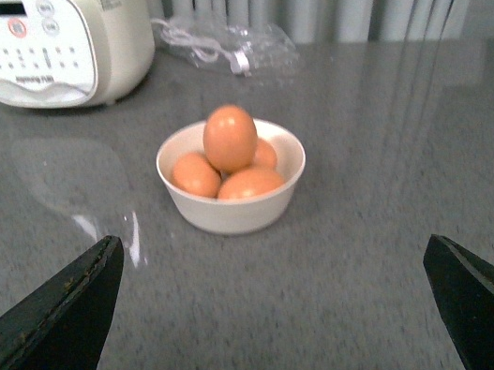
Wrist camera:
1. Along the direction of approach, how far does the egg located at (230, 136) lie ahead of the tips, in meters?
approx. 0.172 m
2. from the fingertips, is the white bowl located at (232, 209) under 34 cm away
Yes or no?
yes
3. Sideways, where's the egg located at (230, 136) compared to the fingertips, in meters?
left: 0.012 m
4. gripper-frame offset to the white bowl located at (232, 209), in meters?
left: 0.010 m; down: 0.089 m; forward: 0.135 m
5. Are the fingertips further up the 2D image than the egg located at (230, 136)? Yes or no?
no
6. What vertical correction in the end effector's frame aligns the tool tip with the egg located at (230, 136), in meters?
down: 0.051 m
